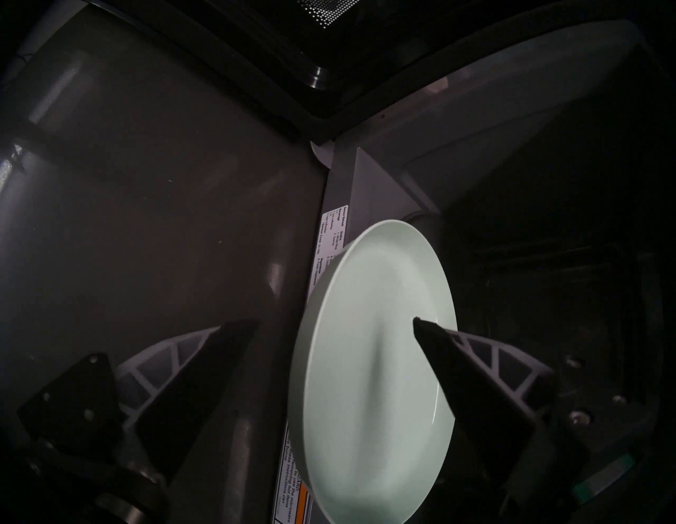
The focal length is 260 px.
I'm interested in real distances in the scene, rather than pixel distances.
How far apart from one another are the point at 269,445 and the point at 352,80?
0.254 meters

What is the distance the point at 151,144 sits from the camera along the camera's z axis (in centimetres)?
13.6

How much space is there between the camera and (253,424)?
0.500 ft

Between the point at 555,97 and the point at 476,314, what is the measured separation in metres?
0.291

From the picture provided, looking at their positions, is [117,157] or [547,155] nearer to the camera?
[117,157]

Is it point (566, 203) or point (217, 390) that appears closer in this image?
point (217, 390)

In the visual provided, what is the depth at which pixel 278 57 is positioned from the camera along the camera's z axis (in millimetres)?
155

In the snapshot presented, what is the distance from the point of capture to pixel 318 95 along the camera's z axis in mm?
178

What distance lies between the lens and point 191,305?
141mm

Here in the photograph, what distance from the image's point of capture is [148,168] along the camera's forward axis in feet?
0.440

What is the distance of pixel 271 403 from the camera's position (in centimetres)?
16.4

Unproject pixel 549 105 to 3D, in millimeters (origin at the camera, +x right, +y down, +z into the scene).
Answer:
(149, -104, 146)

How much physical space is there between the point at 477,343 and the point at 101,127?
0.205 m

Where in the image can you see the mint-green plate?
(366,366)

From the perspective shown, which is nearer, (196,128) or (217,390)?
(217,390)

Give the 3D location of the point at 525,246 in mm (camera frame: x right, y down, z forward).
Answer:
(274, -13, 341)

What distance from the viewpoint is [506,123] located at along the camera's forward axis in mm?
171

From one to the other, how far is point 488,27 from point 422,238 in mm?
136
